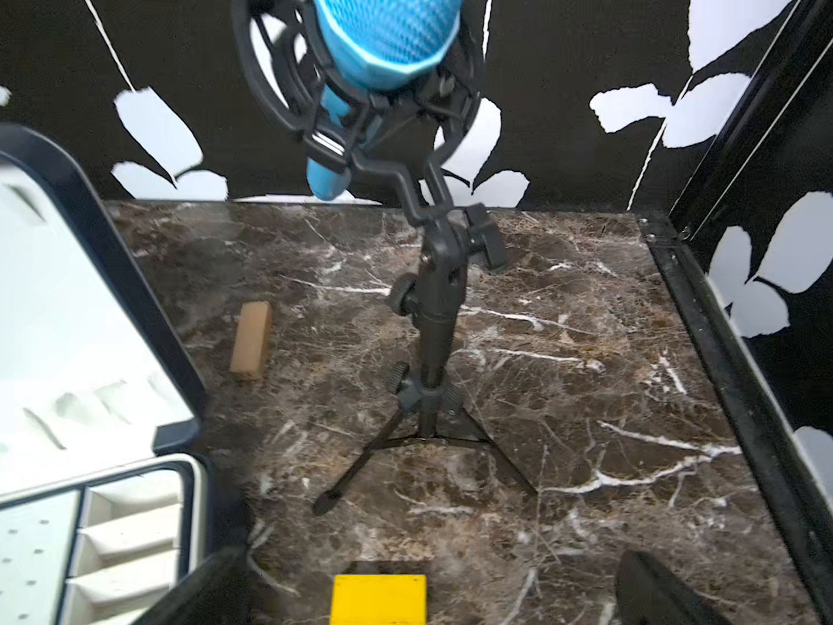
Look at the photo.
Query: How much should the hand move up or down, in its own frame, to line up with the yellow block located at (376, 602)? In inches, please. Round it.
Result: 6 in down
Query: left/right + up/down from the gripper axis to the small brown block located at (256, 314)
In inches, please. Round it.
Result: 6 in to the left, then 2 in down
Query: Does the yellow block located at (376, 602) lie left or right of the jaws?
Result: Left
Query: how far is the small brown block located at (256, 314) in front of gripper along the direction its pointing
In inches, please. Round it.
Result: 11 in
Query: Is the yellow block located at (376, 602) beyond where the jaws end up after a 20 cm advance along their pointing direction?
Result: No
